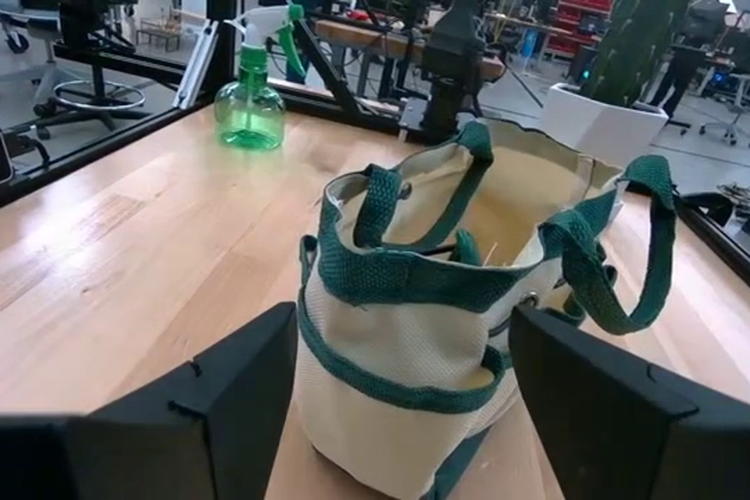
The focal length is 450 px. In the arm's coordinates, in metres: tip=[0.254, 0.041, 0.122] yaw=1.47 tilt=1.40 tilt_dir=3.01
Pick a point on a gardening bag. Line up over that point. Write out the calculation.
Gardening bag: pixel (440, 313)
Going straight down, the gripper lands: below the picture
Offset right in the picture ≈ 0.012 m
Offset up in the picture ≈ 0.016 m
Picture right, in the arm's axes = (cos(yaw), sin(yaw)) = (cos(1.47), sin(1.47)) = (0.101, 0.995)
Picture up, in the arm's axes = (-sin(yaw), cos(yaw)) = (-0.995, 0.101)
Move = offset right × picture right + offset up × picture up = 0.012 × (0.101, 0.995) + 0.016 × (-0.995, 0.101) = (-0.015, 0.014) m
New position = tip + move = (0.254, 0.041) + (-0.015, 0.014) = (0.239, 0.055) m
Length of the move = √((-0.015)² + 0.014²) = 0.021 m
Lined up already (within 0.02 m)? 0.021 ≥ 0.02, so no
